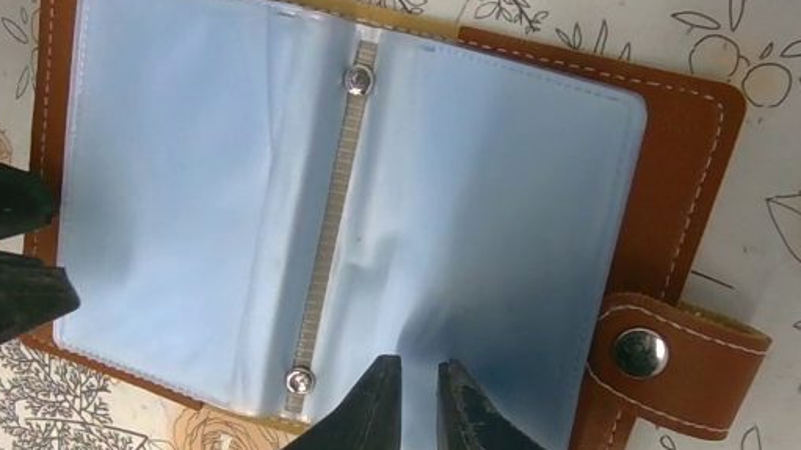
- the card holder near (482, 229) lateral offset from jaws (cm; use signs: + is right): +1.3
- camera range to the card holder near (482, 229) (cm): 14.2
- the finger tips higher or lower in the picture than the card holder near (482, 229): lower
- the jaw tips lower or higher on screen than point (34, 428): higher
